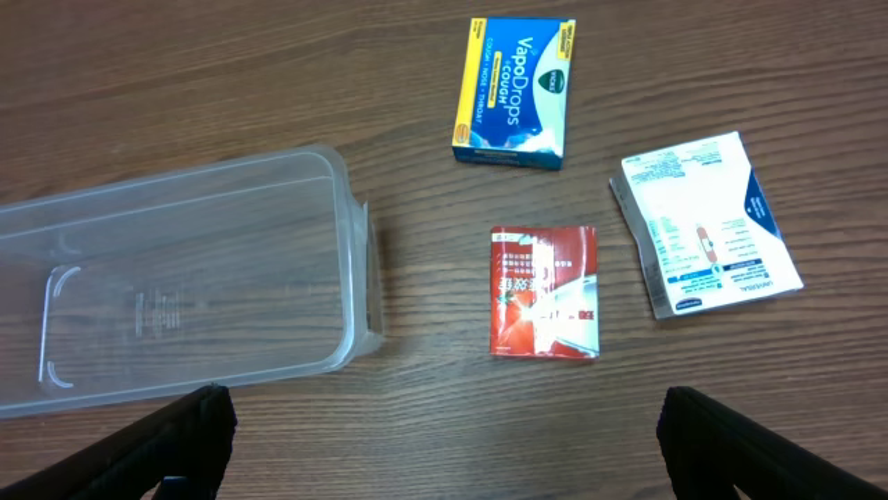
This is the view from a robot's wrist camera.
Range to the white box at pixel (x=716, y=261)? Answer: 10.9in.
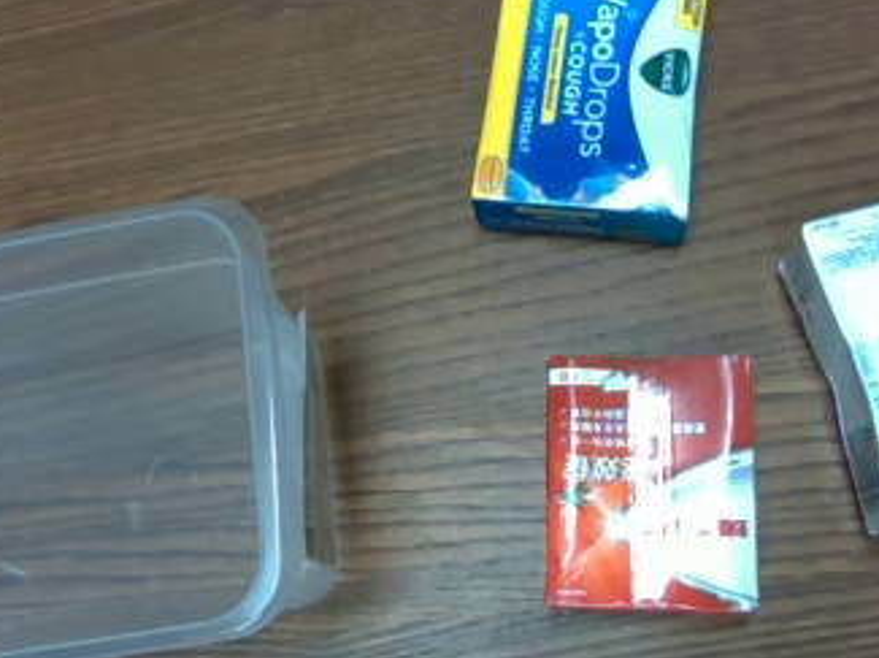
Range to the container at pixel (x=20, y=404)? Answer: 14.7in.
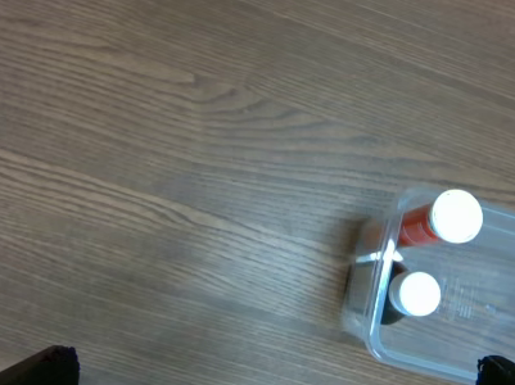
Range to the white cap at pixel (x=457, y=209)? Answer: 10.4in.
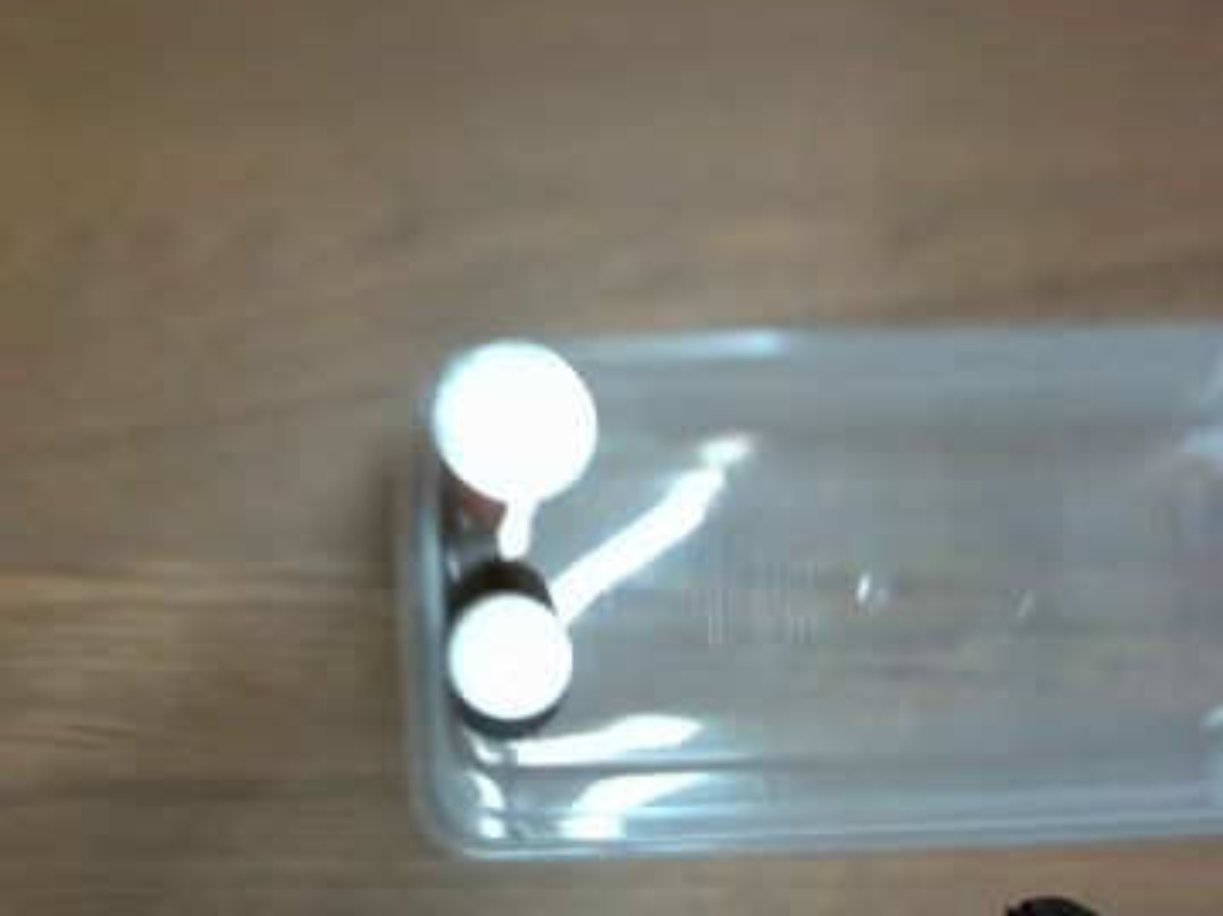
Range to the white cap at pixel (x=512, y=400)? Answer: 9.6in.
